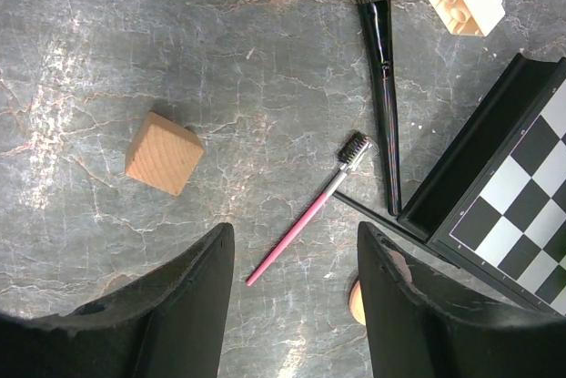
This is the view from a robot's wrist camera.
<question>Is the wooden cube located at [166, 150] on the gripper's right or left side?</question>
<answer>left</answer>
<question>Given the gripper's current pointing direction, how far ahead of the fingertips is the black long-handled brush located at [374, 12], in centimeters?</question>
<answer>14.2 centimeters</answer>
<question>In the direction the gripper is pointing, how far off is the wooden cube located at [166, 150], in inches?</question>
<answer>2.2 inches</answer>
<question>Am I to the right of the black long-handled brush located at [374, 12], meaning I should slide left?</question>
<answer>no</answer>
